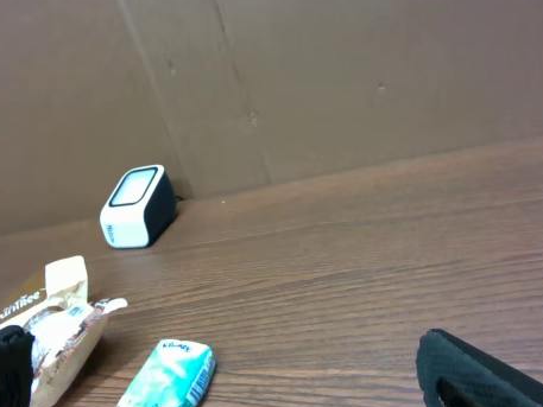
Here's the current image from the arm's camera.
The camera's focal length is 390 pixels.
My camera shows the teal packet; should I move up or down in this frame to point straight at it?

Go down to aim at the teal packet.

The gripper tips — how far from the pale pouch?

My estimate: 0.381 m.

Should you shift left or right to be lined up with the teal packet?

Left for the teal packet.

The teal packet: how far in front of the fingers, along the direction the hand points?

That'd be 0.132 m.

